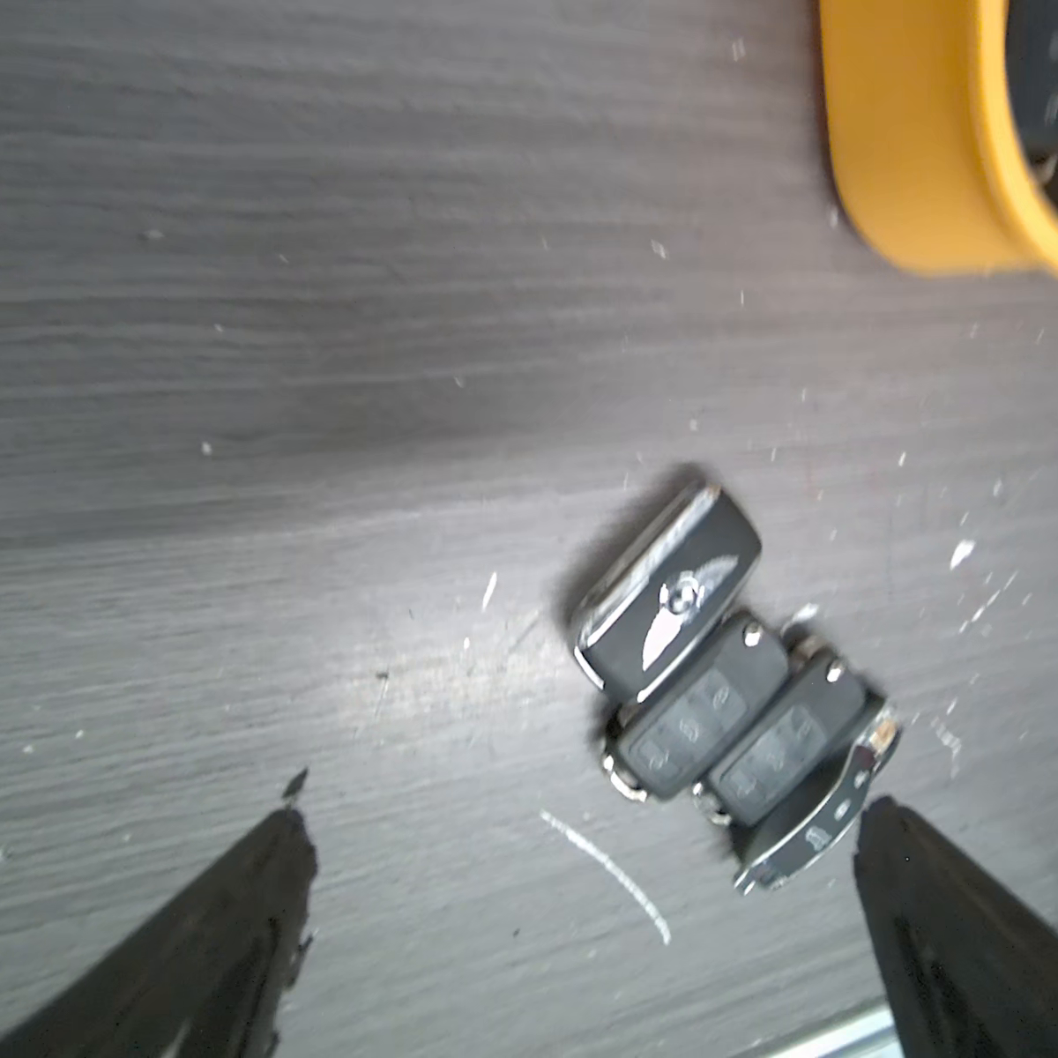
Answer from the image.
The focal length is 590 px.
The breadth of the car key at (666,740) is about 1.1 in.
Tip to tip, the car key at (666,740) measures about 2.7 in.
